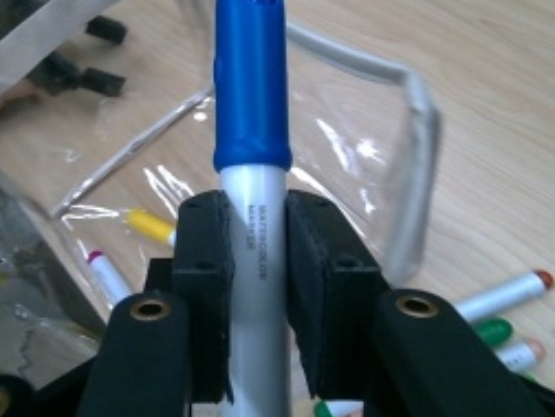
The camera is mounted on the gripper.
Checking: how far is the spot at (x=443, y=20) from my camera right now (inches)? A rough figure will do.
Approximately 18 in
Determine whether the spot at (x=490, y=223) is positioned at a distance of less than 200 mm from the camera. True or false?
False
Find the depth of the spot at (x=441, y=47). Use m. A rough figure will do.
Approximately 0.44 m
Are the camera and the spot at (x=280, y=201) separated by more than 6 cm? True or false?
True
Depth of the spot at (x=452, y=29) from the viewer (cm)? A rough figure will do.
Approximately 45 cm
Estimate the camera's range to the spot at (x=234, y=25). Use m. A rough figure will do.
Approximately 0.12 m
